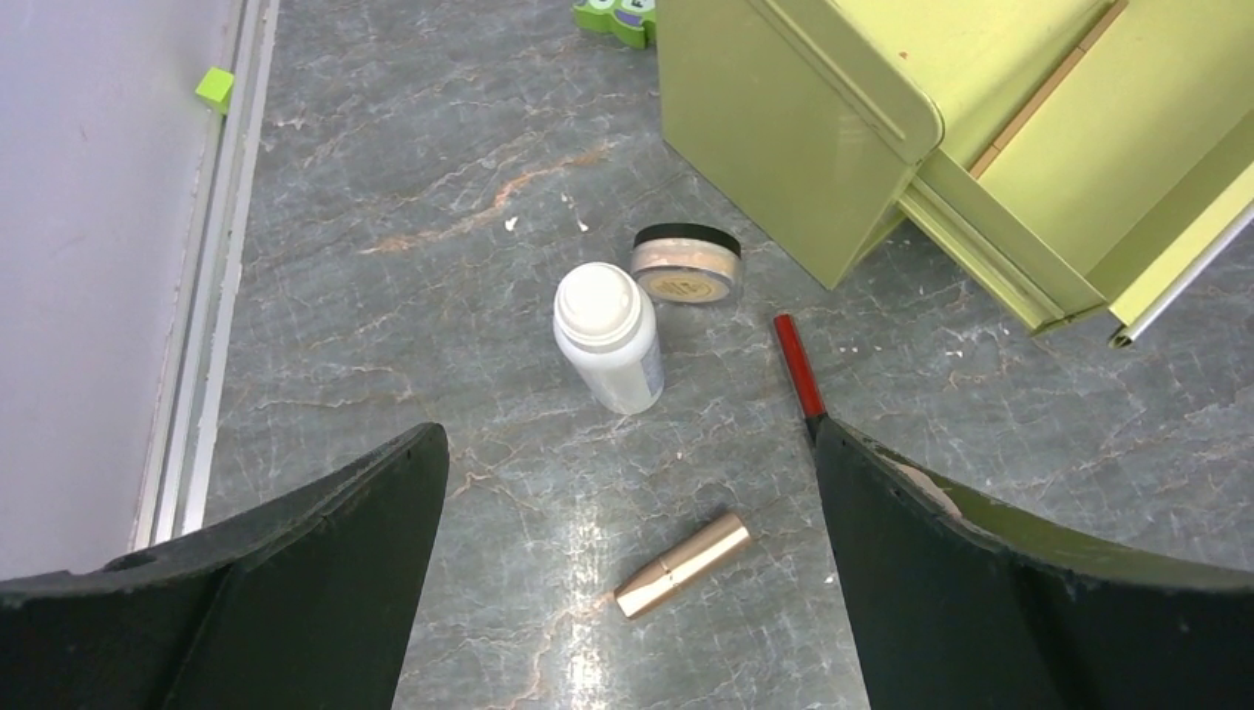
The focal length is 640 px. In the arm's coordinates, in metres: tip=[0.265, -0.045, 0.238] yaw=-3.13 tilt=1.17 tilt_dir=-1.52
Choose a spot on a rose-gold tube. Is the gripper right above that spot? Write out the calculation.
Rose-gold tube: at (685, 565)
Spot straight below the gripper: (662, 500)
Gap right in the image ~ 0.013 m
Gap up in the image ~ -0.035 m
Image right, in the arm's axes = (cos(yaw), sin(yaw)) = (cos(-3.13), sin(-3.13)) = (-1.000, -0.012)
Image up, in the arm's axes = (-sin(yaw), cos(yaw)) = (0.012, -1.000)
Move = gap right * image right + gap up * image up = 0.013 * (-1.000, -0.012) + (-0.035) * (0.012, -1.000) = (-0.013, 0.035) m
New position = tip + move = (0.265, -0.045) + (-0.013, 0.035) = (0.252, -0.010) m
Distance to move = sqrt((-0.013)**2 + 0.035**2) = 0.037 m
Lined up (within 0.02 m)? 0.037 >= 0.02, so no
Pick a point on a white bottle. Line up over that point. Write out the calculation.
White bottle: at (607, 337)
Spot straight below the gripper: (662, 500)
Gap right in the image ~ -0.015 m
Gap up in the image ~ 0.052 m
Image right, in the arm's axes = (cos(yaw), sin(yaw)) = (cos(-3.13), sin(-3.13)) = (-1.000, -0.012)
Image up, in the arm's axes = (-sin(yaw), cos(yaw)) = (0.012, -1.000)
Move = gap right * image right + gap up * image up = -0.015 * (-1.000, -0.012) + 0.052 * (0.012, -1.000) = (0.016, -0.052) m
New position = tip + move = (0.265, -0.045) + (0.016, -0.052) = (0.281, -0.097) m
Distance to move = sqrt(0.016**2 + (-0.052)**2) = 0.054 m
Lined up before moving (within 0.02 m)? 0.054 >= 0.02, so no
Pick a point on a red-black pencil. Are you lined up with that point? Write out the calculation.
Red-black pencil: at (800, 374)
Spot straight below the gripper: (662, 500)
Gap right in the image ~ 0.081 m
Gap up in the image ~ 0.069 m
Image right, in the arm's axes = (cos(yaw), sin(yaw)) = (cos(-3.13), sin(-3.13)) = (-1.000, -0.012)
Image up, in the arm's axes = (-sin(yaw), cos(yaw)) = (0.012, -1.000)
Move = gap right * image right + gap up * image up = 0.081 * (-1.000, -0.012) + 0.069 * (0.012, -1.000) = (-0.080, -0.070) m
New position = tip + move = (0.265, -0.045) + (-0.080, -0.070) = (0.185, -0.115) m
Distance to move = sqrt((-0.080)**2 + (-0.070)**2) = 0.106 m
Lined up (within 0.02 m)? 0.106 >= 0.02, so no
